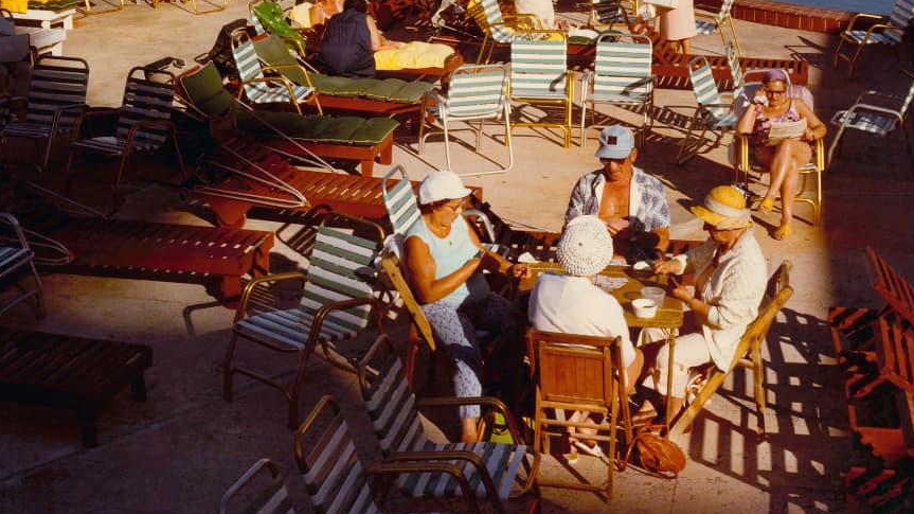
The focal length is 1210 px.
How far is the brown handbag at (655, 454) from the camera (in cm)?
471.9
